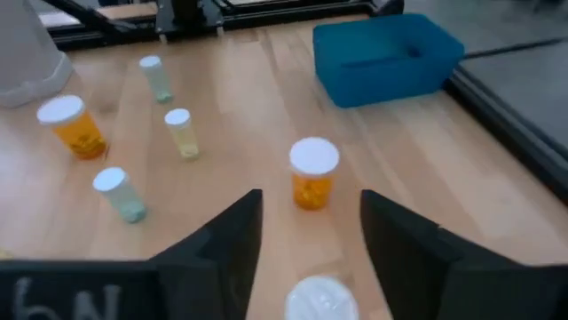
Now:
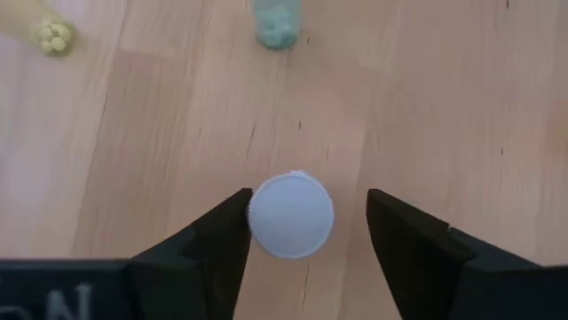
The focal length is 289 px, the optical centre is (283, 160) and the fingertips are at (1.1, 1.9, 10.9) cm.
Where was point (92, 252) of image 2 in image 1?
out of view
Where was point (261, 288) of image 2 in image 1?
out of view
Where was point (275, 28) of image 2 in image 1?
[131, 212]
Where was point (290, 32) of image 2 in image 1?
[140, 211]
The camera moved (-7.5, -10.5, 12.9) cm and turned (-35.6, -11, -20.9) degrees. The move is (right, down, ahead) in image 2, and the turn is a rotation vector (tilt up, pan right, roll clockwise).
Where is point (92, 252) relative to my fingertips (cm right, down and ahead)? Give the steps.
Same point in image 1: out of view, so can't triangulate
Estimated depth ≈ 14.3 cm
Right of the camera ≈ -9.6 cm
Down from the camera ≈ 4.7 cm
From the fingertips = (right, down, depth) − fingertips = (-9.6, 4.7, 14.3) − (1.1, 1.9, 10.9) = (-10.7, 2.8, 3.4) cm
Would the fingertips close on that exact spot? no
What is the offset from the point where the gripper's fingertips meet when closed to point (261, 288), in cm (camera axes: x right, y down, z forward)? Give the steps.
Same point in image 1: out of view, so can't triangulate
Estimated depth ≈ 14.0 cm
Right of the camera = (x − centre x) × depth / focal length = (261 − 283) × 14.0 / 289 = -1.1 cm
Down from the camera = (y − centre y) × depth / focal length = (288 − 160) × 14.0 / 289 = 6.2 cm
From the fingertips = (right, down, depth) − fingertips = (-1.1, 6.2, 14.0) − (1.1, 1.9, 10.9) = (-2.2, 4.3, 3.1) cm
Would the fingertips close on that exact spot? no
